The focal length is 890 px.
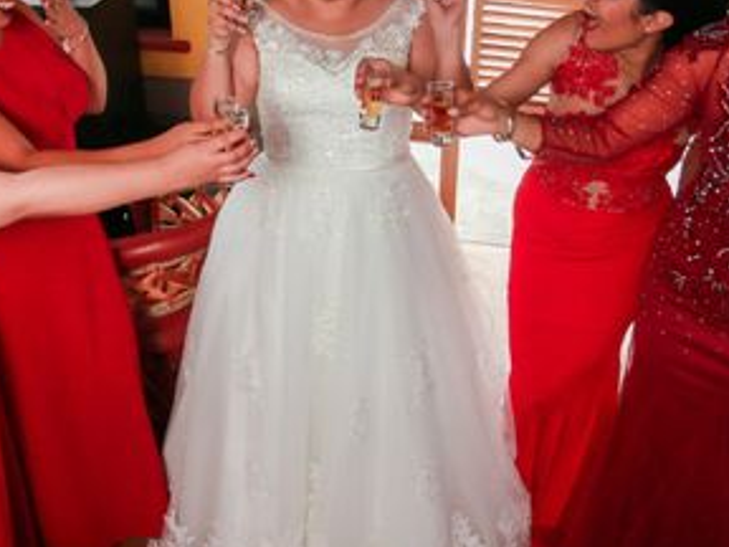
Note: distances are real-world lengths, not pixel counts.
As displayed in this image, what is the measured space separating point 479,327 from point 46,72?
128 cm

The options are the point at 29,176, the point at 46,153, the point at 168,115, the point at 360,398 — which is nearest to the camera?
the point at 29,176

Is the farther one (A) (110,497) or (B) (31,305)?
(A) (110,497)

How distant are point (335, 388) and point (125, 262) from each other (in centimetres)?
63

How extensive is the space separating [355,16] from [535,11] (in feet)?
6.72

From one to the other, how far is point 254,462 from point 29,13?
3.95 ft

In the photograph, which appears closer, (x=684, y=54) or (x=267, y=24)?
(x=684, y=54)

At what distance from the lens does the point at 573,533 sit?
241cm

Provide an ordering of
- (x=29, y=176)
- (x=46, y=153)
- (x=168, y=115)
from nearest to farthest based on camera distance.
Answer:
1. (x=29, y=176)
2. (x=46, y=153)
3. (x=168, y=115)

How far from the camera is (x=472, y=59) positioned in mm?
4164

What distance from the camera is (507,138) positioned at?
2.01 metres

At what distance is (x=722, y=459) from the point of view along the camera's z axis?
2013 mm

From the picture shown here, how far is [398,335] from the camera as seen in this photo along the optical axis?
7.08ft

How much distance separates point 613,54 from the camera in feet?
6.80

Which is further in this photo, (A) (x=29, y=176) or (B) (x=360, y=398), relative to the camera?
(B) (x=360, y=398)

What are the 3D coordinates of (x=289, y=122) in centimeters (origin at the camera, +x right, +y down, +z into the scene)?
(-18, -37, 211)

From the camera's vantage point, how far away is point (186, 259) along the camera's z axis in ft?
7.78

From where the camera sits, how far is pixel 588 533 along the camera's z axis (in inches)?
92.4

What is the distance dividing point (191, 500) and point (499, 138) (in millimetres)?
1246

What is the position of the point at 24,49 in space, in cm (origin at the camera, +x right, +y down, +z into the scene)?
(-75, -49, 188)

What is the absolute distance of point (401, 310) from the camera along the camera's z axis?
215cm

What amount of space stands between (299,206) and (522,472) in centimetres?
101

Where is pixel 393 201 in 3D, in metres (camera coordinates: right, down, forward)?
(0.07, -0.18, 2.15)
